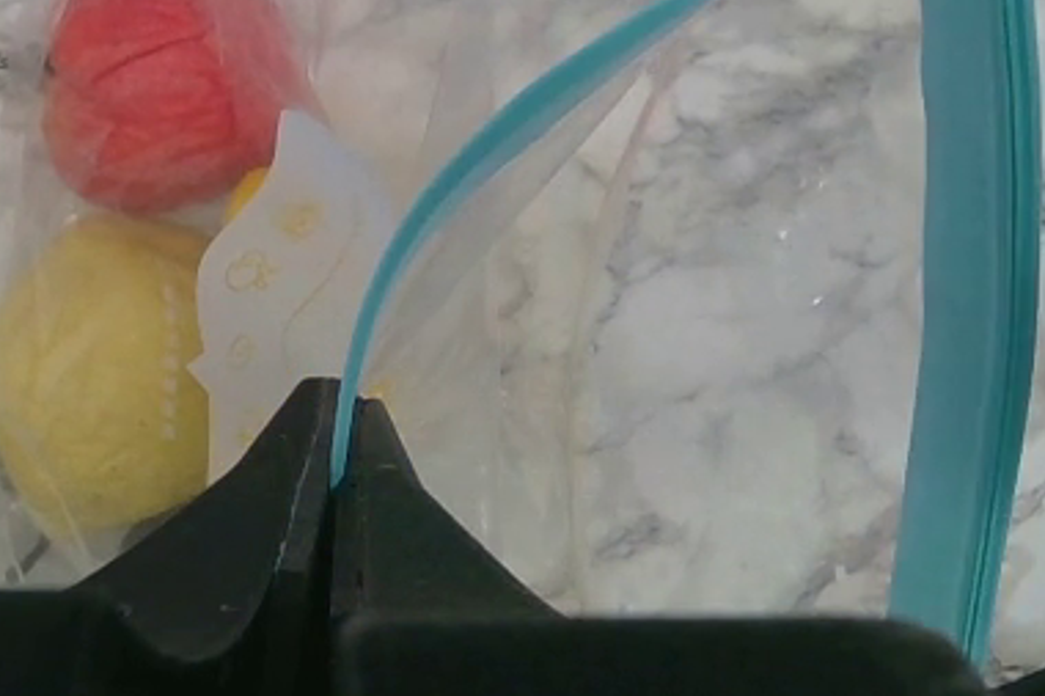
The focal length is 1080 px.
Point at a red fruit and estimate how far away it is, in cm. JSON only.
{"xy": [174, 75], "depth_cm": 26.3}
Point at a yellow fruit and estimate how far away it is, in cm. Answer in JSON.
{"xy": [94, 400], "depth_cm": 25.2}
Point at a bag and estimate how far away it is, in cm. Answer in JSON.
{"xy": [419, 103], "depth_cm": 34.0}
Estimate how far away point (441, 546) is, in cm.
9.0
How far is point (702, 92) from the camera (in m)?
0.374
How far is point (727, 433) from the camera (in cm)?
39.0
